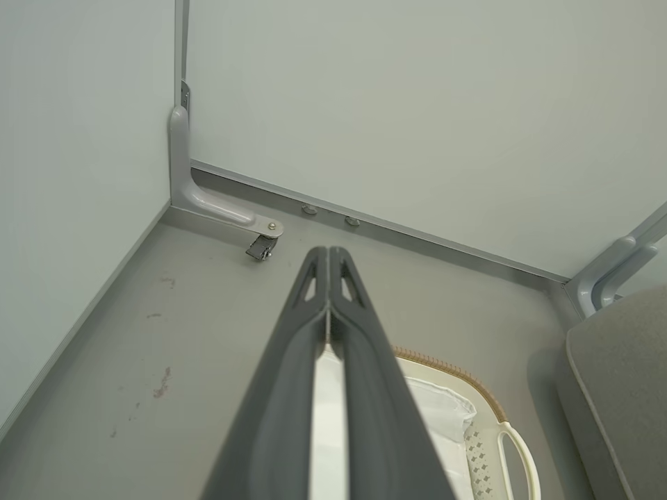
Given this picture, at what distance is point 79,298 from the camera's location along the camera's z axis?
1.295ft

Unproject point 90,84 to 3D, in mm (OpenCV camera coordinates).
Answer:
(-227, -155, 293)

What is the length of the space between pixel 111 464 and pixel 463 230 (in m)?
0.744

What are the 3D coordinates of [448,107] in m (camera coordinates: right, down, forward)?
(0.200, -0.249, 0.583)

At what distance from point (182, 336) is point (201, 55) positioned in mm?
468

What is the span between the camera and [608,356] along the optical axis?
0.537 meters

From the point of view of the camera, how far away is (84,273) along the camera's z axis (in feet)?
1.277

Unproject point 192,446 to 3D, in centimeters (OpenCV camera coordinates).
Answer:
(-18.5, 25.9, 43.5)

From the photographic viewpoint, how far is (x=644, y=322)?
1.666 ft

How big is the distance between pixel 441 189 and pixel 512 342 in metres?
0.367

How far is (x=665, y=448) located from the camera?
430mm

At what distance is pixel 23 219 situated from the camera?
0.267 m

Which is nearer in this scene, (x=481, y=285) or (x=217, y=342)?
(x=217, y=342)

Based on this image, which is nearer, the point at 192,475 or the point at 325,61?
the point at 192,475

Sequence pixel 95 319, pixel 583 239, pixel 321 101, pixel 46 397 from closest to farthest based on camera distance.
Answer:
pixel 46 397 → pixel 95 319 → pixel 321 101 → pixel 583 239

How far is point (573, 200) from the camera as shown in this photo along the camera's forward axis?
0.695m

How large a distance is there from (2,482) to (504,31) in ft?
2.888

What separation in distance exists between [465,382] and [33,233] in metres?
0.517

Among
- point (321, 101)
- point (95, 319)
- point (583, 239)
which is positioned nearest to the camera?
point (95, 319)

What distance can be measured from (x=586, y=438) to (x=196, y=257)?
0.731 meters

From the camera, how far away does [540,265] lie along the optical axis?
826 millimetres

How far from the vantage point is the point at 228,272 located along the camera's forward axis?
635mm

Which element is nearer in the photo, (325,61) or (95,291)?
(95,291)
